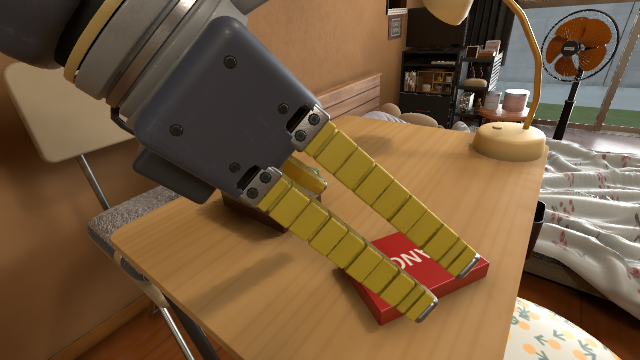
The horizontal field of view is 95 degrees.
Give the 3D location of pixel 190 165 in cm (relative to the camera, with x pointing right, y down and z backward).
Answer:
(-4.6, -0.5, -10.5)

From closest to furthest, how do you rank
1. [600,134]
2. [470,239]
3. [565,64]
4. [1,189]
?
1. [470,239]
2. [1,189]
3. [565,64]
4. [600,134]

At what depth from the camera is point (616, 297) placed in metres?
0.824

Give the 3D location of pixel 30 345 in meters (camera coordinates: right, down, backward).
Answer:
(-0.836, 0.478, -0.850)

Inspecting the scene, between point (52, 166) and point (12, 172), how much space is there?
0.077 metres

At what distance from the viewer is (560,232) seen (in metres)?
0.954

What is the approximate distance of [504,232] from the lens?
0.999 ft

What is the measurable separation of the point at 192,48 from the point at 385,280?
122 mm

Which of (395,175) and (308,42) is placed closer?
(395,175)

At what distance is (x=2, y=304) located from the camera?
2.556 ft

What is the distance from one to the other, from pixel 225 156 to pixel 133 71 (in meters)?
0.041

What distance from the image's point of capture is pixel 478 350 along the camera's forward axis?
7.98 inches

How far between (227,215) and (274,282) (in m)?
0.133

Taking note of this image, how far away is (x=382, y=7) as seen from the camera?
1925 mm

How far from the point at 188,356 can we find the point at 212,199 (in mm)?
663

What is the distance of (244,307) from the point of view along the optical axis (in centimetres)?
24.7

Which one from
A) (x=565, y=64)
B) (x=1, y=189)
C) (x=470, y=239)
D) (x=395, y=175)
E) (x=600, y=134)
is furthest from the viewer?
(x=600, y=134)

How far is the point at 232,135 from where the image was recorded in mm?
106

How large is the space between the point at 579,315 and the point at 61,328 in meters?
1.638

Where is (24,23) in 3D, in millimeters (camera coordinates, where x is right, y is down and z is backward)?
(-86, -45, -85)

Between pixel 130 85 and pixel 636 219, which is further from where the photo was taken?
pixel 636 219

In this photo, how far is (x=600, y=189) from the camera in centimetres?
120.9

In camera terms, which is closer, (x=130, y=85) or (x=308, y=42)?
(x=130, y=85)
